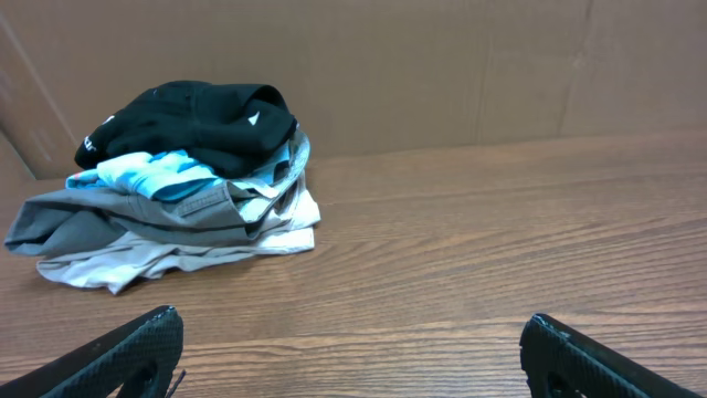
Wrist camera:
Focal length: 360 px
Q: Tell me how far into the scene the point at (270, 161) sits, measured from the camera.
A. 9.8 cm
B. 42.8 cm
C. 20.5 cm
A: B.
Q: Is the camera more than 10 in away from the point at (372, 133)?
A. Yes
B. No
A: A.
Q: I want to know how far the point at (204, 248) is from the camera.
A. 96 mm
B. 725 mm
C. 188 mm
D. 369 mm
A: D.
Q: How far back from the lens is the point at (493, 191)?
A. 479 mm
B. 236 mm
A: A.
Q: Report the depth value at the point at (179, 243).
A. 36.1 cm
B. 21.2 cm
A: A.
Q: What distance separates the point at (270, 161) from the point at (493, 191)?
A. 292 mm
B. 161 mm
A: A.
